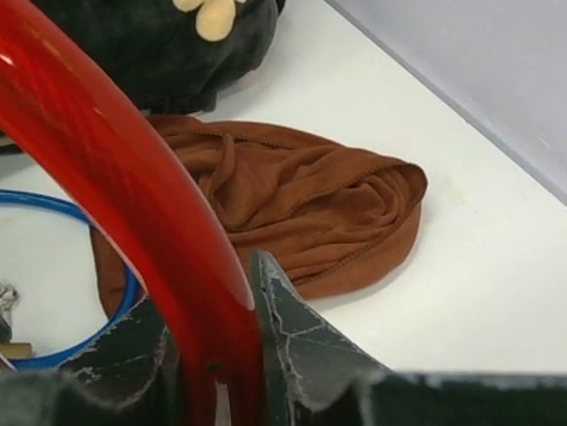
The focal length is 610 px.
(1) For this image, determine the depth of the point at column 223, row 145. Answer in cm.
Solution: Approximately 57.1 cm.
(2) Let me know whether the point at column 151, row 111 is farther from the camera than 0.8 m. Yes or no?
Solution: no
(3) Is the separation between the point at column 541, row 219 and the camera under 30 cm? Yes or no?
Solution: no
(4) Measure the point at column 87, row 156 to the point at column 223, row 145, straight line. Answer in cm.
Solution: About 50.9 cm, straight-line.
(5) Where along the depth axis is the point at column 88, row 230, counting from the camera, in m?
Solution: 0.545 m.
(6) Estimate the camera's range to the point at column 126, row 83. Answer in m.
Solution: It's about 0.584 m away.
